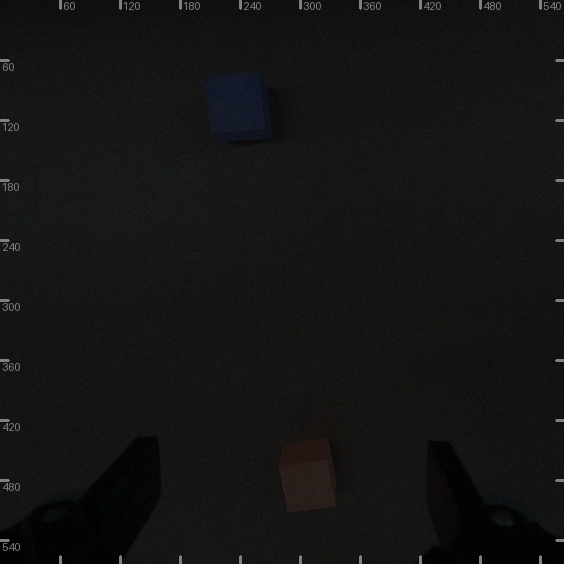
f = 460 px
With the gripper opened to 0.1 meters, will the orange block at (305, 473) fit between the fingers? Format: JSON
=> {"result": true}
